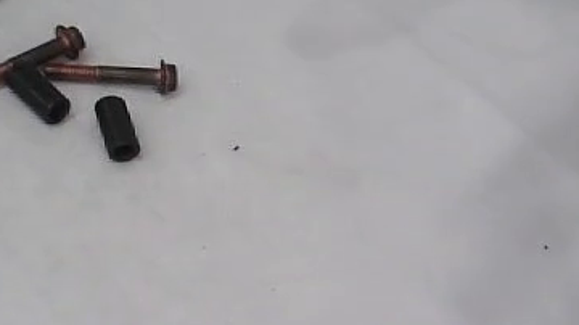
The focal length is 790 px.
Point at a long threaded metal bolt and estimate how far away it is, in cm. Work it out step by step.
Pixel: (161, 79)
Edges: (49, 78), (177, 78)
Size in the image = 177 - 49 = 128 px
Real size ≈ 7.4 cm
Depth = focal length × real size / size in the image = 790 × 7.4 / 128 = 45.7 cm
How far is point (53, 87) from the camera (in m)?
0.448
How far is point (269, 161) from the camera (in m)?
0.484
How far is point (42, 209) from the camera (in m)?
0.424
